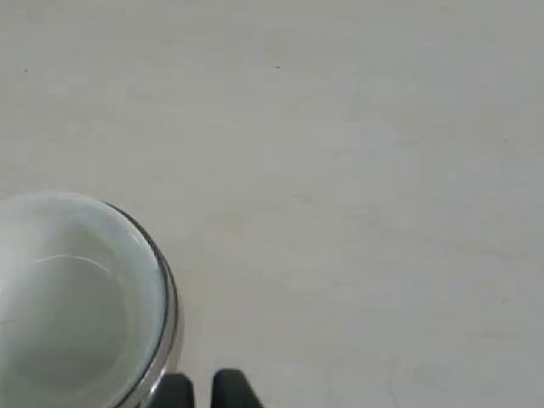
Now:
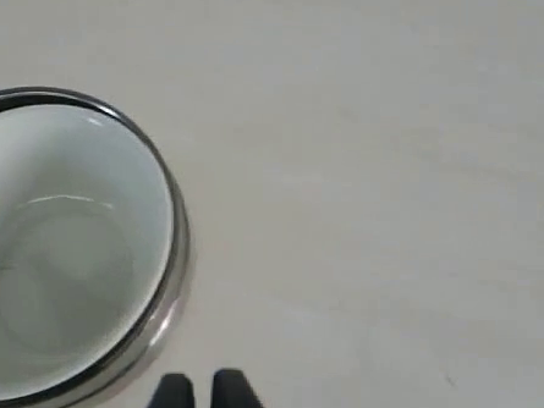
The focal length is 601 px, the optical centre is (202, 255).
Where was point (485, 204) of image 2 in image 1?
[422, 266]
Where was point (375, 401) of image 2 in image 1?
out of view
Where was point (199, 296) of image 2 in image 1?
[192, 356]
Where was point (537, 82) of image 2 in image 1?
[456, 166]
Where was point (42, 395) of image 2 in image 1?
out of view
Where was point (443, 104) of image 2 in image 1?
[382, 187]
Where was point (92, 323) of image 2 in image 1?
[103, 383]
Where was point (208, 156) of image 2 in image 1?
[194, 241]
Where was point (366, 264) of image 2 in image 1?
[328, 321]
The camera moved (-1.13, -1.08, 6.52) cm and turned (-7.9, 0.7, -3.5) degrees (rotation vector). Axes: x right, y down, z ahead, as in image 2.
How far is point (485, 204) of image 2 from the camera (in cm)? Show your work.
Match in image 1: (422, 266)
Lens distortion: small
Without the rotation = (422, 266) rotated by (7.9, -0.7, 3.5) degrees = (416, 196)
Parallax in x = 416 - 485 = -69 px
Pixels from centre = 416 - 202 = 214 px
Depth = (focal length * move right - pixels from centre * move ahead) / parallax = (601 * (-1.13) - 214 * 6.52) / (-69) = (-679.13 - 1395.28) / (-69) = -2074.41 / (-69) = 30.1 cm
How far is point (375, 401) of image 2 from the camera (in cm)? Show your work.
Match in image 1: out of view, so can't triangulate
Depth by eye ≈ 27.8 cm
